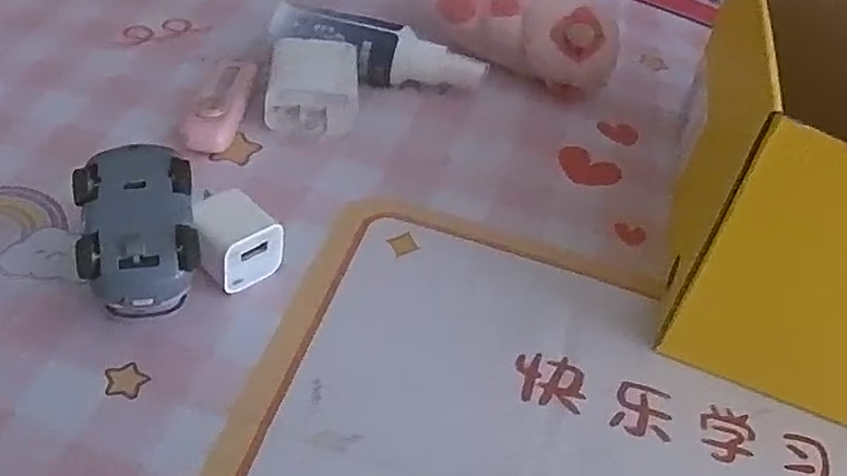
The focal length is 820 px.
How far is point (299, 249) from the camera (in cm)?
33.3
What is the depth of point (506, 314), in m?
0.322
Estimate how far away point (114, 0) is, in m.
0.467
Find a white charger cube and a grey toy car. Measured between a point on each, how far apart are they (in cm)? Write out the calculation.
White charger cube: pixel (237, 238), depth ≈ 29.5 cm
Grey toy car: pixel (133, 193), depth ≈ 27.8 cm
Difference across the image ≈ 3.8 cm
Depth difference = 29.5 - 27.8 = 1.7 cm
Distance = sqrt(difference across the image^2 + depth difference^2) = sqrt(3.8^2 + 1.7^2) = 4.2 cm
